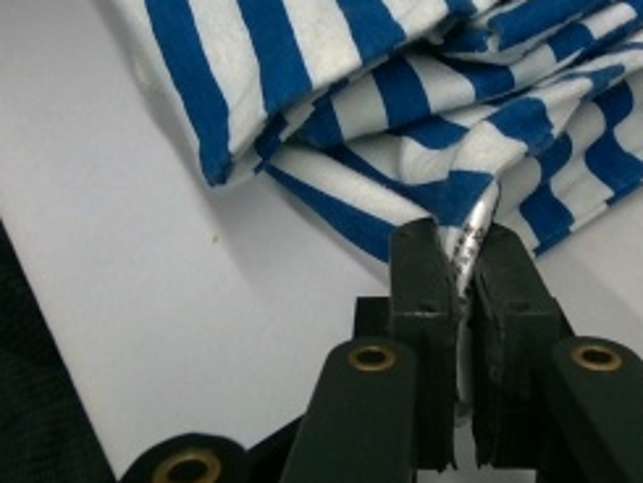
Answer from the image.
From the camera's viewpoint, is pixel (127, 187) closer in than the cloth seen at (473, 32)? True or false? Answer: False
From the camera's viewpoint, is pixel (468, 471) closer in than pixel (612, 266)? True or false? Answer: True
From the camera's viewpoint, is pixel (570, 339) closer in than pixel (185, 200)? True or false? Answer: True
What's the depth of pixel (321, 177) in this frame? Answer: 5.1 inches
Looking at this photo, what's the depth of pixel (612, 45)? Answer: 5.1 inches
Please compute the straight-line distance between the cloth seen at (473, 32) and pixel (570, 339). Answer: 3.1 inches
